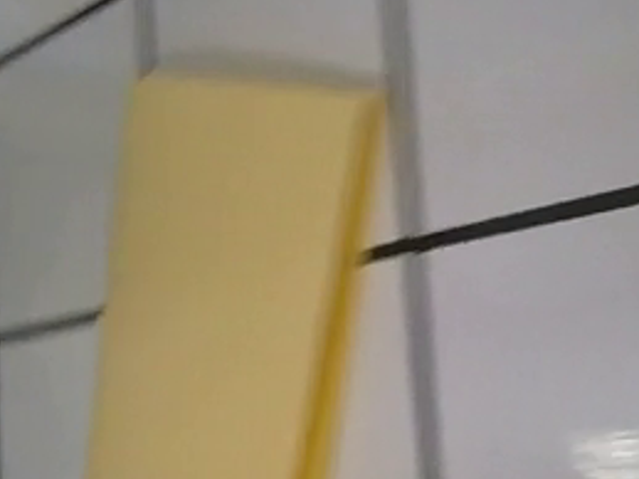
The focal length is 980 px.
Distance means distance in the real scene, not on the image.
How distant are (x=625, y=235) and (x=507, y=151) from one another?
3.5 cm

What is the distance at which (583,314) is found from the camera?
0.631ft

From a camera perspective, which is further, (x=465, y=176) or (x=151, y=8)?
(x=151, y=8)

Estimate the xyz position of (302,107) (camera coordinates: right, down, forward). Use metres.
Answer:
(-0.004, -0.033, 0.257)

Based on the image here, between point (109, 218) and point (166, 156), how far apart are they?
34 millimetres

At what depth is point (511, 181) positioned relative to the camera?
8.20 inches

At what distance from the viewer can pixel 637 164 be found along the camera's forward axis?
187 millimetres

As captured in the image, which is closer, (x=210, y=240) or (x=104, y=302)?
(x=210, y=240)

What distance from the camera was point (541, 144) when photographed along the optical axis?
0.204 metres

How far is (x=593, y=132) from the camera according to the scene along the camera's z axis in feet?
0.640

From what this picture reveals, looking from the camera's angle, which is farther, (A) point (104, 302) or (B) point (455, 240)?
(A) point (104, 302)

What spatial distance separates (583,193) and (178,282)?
134mm

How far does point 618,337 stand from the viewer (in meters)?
0.186

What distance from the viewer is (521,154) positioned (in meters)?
0.207

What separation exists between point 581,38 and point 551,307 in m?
0.056

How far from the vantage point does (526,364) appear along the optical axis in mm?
201

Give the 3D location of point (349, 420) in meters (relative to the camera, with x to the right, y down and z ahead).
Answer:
(0.007, 0.044, 0.237)
